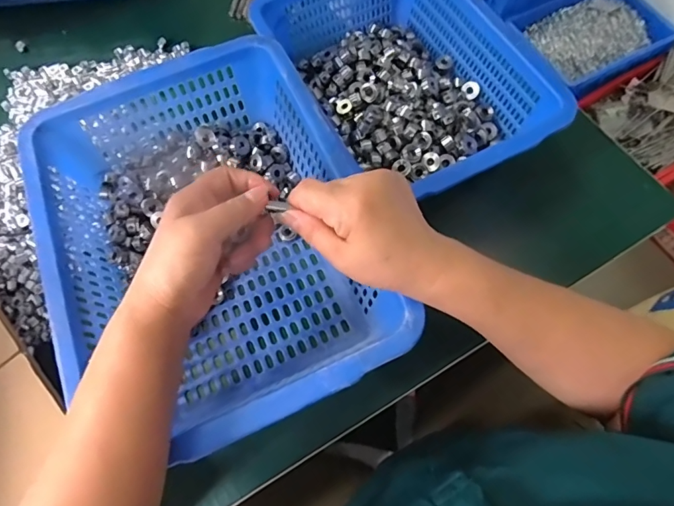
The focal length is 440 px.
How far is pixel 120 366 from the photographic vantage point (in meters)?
0.269

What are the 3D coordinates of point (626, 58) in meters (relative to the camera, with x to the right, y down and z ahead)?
(0.880, -0.592, 1.372)

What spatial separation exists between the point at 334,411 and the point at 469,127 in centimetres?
33.0

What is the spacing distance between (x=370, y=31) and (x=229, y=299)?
38.8 centimetres

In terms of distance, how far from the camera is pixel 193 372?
0.432 meters

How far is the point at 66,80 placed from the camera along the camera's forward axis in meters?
0.564

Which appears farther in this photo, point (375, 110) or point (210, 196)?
point (375, 110)

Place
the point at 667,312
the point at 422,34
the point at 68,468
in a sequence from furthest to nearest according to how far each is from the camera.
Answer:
the point at 667,312 > the point at 422,34 > the point at 68,468

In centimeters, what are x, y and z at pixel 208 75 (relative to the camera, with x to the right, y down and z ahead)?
(-13.7, -18.8, 46.0)

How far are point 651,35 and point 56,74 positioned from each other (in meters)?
1.707

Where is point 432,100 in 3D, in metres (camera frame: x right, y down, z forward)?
(0.104, -0.167, 0.487)

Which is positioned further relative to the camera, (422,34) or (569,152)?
(422,34)

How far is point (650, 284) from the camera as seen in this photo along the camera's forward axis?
125.1 cm

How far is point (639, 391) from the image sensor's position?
0.323 m

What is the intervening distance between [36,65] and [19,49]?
47 mm

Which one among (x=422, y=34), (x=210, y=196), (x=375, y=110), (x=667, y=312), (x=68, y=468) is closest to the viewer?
(x=68, y=468)

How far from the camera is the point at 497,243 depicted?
54.4 cm

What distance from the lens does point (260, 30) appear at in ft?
1.563

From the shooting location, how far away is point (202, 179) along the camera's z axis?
320 millimetres

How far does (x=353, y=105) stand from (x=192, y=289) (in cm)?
28.7

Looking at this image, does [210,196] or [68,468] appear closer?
[68,468]

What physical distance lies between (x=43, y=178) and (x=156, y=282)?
0.214 metres

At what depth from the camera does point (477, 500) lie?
0.245 meters
